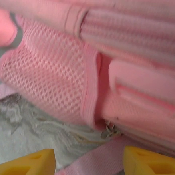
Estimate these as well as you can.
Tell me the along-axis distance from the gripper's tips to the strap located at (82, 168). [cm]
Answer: The forward offset of the strap located at (82, 168) from the gripper's fingertips along the tool axis is 3.0 centimeters.
